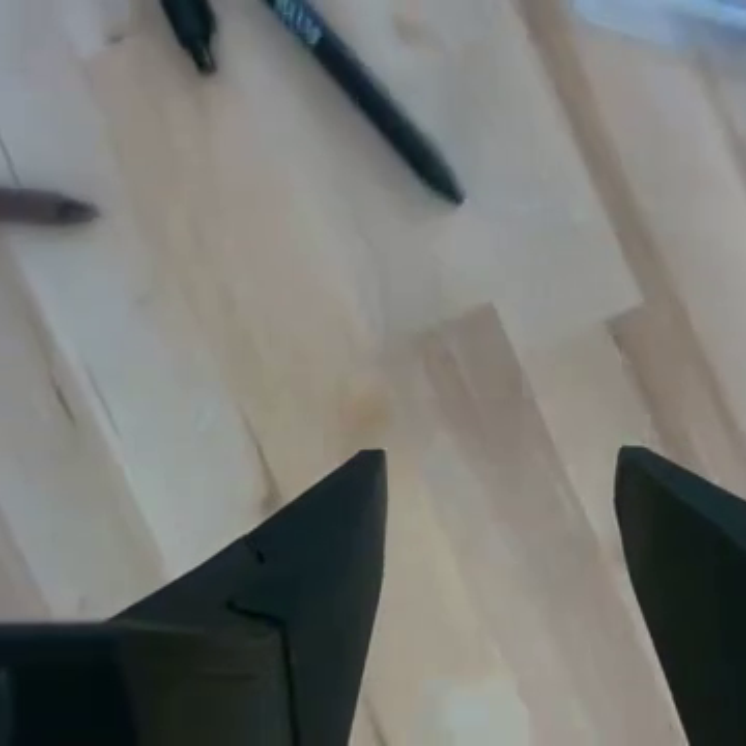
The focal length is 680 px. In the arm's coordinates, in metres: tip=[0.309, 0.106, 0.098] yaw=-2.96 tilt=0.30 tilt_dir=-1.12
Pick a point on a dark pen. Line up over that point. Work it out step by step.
Dark pen: pixel (380, 104)
Where the gripper would land: (513, 407)
Offset right in the picture ≈ -0.042 m
Offset up in the picture ≈ 0.094 m
Picture right, in the arm's axes = (cos(yaw), sin(yaw)) = (cos(-2.96), sin(-2.96)) = (-0.984, -0.181)
Picture up, in the arm's axes = (-sin(yaw), cos(yaw)) = (0.181, -0.984)
Move = offset right × picture right + offset up × picture up = -0.042 × (-0.984, -0.181) + 0.094 × (0.181, -0.984) = (0.058, -0.085) m
Target = tip + move = (0.309, 0.106) + (0.058, -0.085) = (0.367, 0.021) m
Distance to move = √(0.058² + (-0.085)²) = 0.103 m
Lined up to begin with (within 0.02 m)? 0.103 ≥ 0.02, so no
